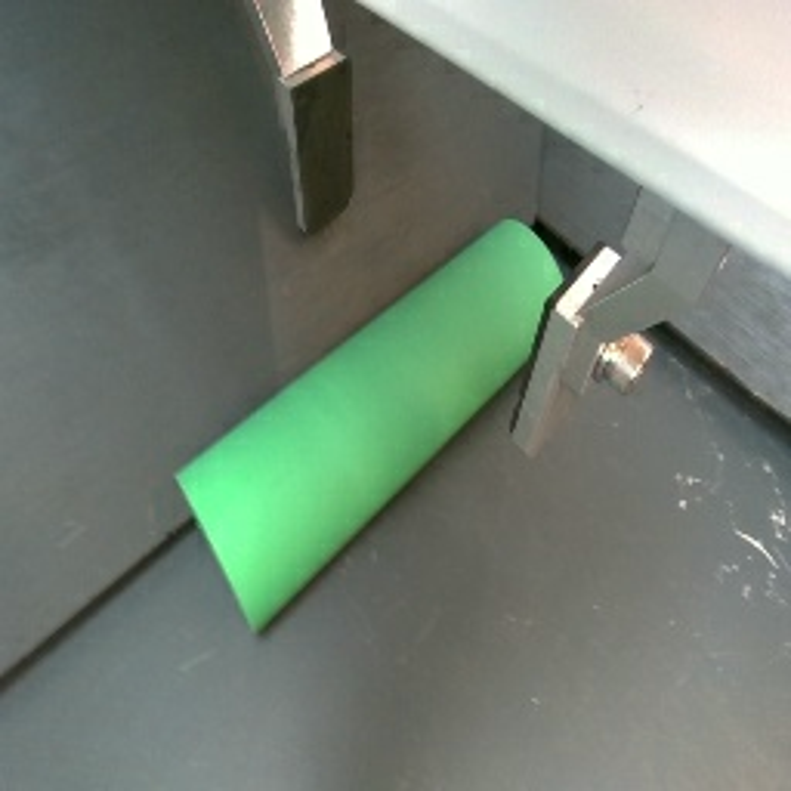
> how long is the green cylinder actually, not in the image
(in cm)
It's 14.8 centimetres long.
